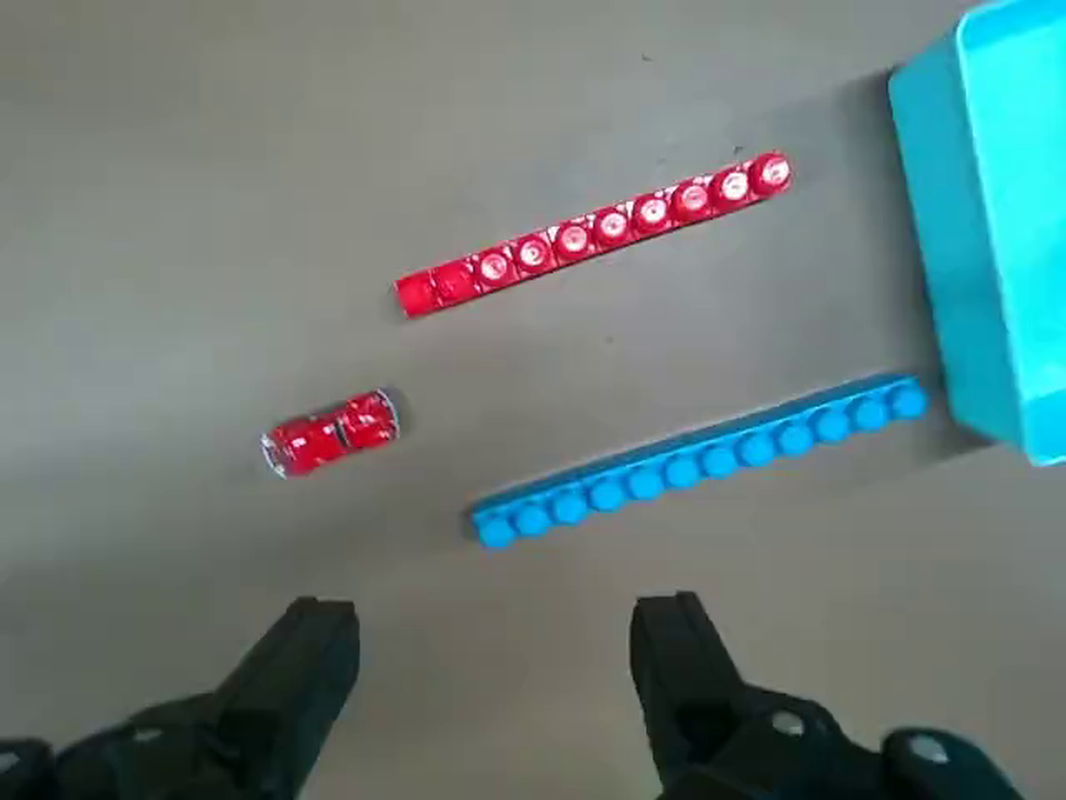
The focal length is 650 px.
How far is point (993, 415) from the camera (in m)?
0.502
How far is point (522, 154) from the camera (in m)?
0.515
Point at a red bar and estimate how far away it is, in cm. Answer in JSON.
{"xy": [720, 192], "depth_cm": 48.2}
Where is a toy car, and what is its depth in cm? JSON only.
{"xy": [302, 445], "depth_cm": 51.9}
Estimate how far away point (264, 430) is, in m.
0.553
